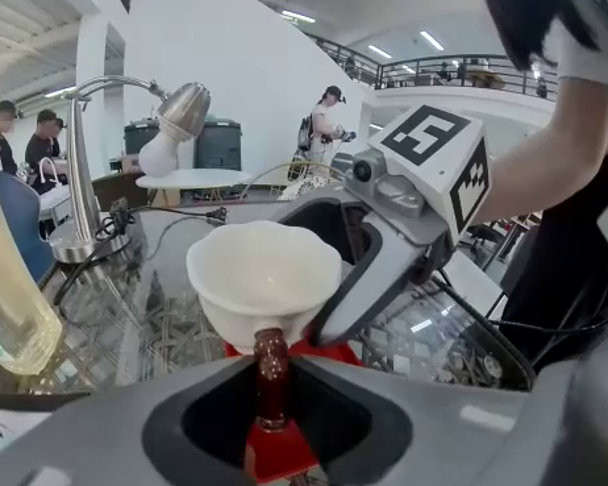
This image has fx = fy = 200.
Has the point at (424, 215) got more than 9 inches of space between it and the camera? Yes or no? no
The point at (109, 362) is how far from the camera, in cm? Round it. 10
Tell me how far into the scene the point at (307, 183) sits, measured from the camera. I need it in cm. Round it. 99
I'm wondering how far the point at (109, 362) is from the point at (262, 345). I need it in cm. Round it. 15
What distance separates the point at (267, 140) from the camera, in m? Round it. 2.89
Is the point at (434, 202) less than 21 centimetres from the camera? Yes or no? yes
